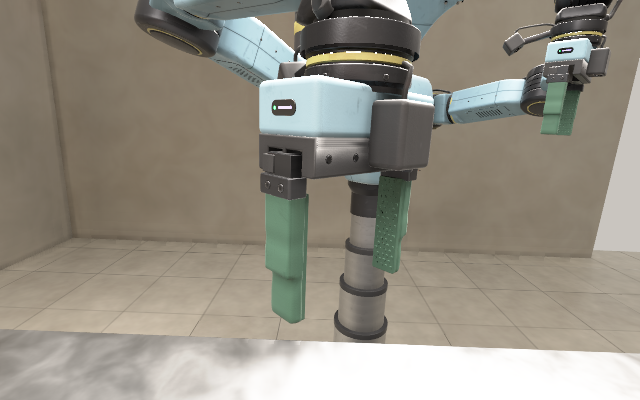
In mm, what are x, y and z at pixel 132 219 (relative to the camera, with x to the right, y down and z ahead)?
(-1864, 194, 3219)

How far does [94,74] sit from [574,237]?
4832mm

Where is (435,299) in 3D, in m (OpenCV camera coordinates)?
(0.843, 0.726, 2.362)

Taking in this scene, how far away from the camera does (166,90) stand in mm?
2946

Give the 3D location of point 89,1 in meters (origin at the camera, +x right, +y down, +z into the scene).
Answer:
(-1.983, -1.708, 2.786)

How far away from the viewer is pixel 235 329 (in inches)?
75.77

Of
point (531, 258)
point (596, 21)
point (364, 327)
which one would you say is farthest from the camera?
point (531, 258)

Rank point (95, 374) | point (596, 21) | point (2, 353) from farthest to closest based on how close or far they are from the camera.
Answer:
point (596, 21) > point (2, 353) > point (95, 374)

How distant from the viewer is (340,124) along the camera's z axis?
15.8cm

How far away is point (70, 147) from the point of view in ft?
10.05

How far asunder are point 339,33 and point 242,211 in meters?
3.14

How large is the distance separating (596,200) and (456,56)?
6.495 feet

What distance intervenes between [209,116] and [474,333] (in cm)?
272.5

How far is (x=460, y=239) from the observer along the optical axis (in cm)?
325.2

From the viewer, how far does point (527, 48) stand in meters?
2.85

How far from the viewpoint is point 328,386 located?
0.35 meters

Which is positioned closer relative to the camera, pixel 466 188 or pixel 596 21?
pixel 596 21

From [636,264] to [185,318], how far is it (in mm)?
4115

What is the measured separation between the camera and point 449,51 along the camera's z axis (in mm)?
2863

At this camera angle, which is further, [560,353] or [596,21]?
[596,21]

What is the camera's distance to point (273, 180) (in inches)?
6.57

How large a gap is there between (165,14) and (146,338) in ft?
1.28

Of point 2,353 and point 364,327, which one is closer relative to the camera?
point 2,353
